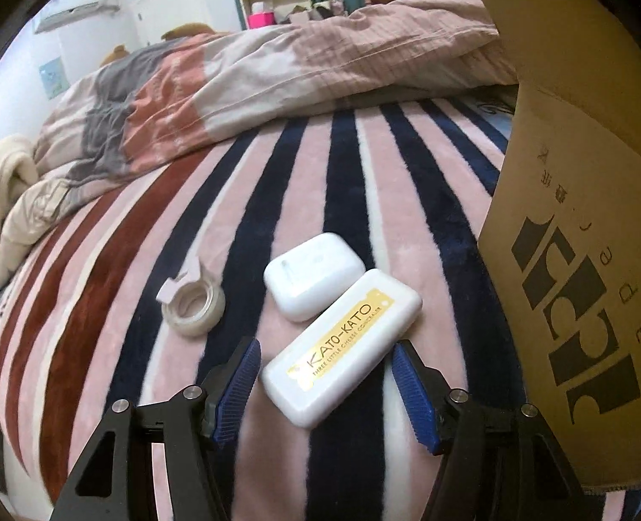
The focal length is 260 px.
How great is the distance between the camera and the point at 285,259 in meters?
0.145

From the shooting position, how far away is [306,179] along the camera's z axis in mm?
222

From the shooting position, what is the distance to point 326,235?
0.503 ft

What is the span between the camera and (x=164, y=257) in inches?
7.25

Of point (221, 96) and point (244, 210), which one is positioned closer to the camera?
point (244, 210)

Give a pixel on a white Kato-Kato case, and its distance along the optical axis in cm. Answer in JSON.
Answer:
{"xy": [342, 345], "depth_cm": 10.5}

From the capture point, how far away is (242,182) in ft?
0.782

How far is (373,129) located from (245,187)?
0.555 feet

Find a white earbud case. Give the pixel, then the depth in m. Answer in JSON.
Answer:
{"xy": [312, 275], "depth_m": 0.135}

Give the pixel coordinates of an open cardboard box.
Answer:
(577, 241)

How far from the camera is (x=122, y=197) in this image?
0.293 m

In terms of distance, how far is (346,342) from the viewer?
10.6cm

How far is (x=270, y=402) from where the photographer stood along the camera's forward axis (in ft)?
0.353

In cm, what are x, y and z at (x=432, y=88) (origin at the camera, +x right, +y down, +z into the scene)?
(18.9, -29.8, 34.6)

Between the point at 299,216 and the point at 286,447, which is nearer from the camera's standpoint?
the point at 286,447

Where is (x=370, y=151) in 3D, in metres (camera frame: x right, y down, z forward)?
(0.050, -0.111, 0.245)

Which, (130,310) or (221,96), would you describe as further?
(221,96)

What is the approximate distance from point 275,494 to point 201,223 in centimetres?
20.1

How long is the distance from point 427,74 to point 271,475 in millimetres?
469

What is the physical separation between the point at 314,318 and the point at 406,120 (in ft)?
0.983
